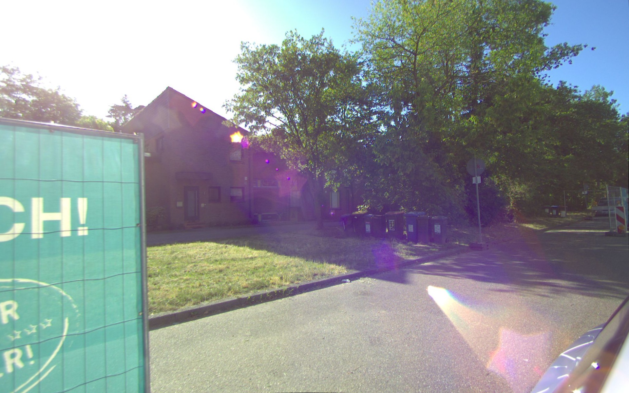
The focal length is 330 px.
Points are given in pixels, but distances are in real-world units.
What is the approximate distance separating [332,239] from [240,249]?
3.68 meters

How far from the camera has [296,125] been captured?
17.1 m

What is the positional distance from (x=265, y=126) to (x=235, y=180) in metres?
8.83

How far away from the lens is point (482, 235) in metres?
12.1

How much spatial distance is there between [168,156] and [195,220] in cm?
428

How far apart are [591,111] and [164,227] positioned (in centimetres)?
3230

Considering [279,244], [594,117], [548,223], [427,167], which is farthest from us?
[594,117]

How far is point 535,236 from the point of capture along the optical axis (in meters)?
13.3

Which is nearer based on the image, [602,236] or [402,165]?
[402,165]

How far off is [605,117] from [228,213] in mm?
29618

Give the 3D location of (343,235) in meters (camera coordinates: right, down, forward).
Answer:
(1.43, 1.76, 13.93)

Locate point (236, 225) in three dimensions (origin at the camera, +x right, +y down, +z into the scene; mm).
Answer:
(-4713, 2039, 20787)

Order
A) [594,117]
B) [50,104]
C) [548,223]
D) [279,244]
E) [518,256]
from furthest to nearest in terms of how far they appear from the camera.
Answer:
[50,104] > [594,117] > [548,223] > [279,244] > [518,256]

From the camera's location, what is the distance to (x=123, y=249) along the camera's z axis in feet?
37.9

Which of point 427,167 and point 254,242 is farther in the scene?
point 254,242

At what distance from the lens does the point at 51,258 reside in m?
9.29

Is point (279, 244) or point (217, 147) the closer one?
point (279, 244)

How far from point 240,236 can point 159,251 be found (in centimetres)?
465

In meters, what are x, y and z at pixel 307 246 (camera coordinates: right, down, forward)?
(-0.08, 1.67, 10.60)

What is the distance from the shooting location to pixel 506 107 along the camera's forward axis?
1071 cm

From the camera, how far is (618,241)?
10629mm

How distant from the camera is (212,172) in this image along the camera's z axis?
22124 millimetres

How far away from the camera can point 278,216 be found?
2842 cm
